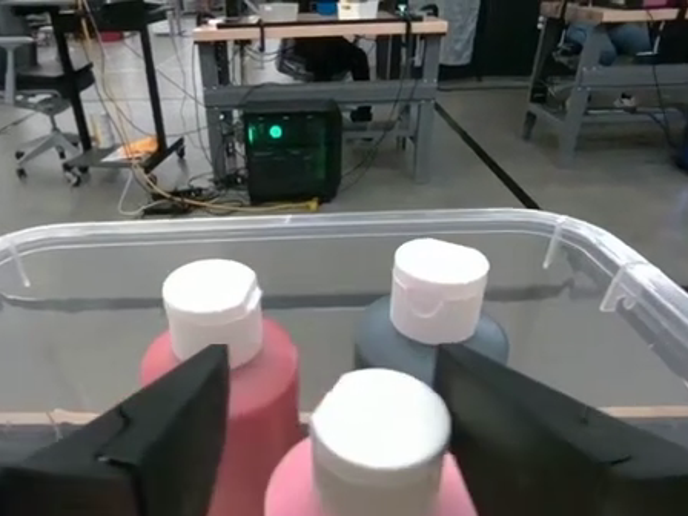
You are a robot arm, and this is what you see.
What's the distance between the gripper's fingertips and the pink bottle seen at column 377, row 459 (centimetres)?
The fingertips are 2.7 centimetres from the pink bottle seen at column 377, row 459.
